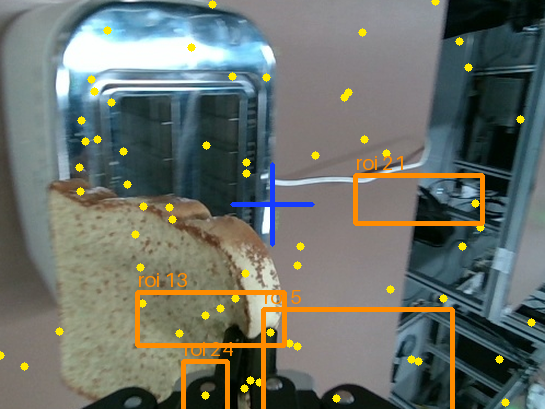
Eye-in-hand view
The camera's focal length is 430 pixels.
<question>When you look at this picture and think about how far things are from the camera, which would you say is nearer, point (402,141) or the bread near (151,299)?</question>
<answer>bread near (151,299)</answer>
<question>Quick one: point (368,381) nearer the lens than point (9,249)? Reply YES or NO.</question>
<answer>NO</answer>
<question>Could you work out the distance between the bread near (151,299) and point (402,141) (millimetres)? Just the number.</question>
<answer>643</answer>
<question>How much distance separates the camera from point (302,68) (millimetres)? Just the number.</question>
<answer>554</answer>
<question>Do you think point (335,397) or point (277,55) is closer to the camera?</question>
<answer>point (335,397)</answer>
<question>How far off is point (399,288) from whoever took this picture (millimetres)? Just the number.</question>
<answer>889</answer>
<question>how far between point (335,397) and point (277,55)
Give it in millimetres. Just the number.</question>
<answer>475</answer>
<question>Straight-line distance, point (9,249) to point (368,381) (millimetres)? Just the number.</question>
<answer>776</answer>
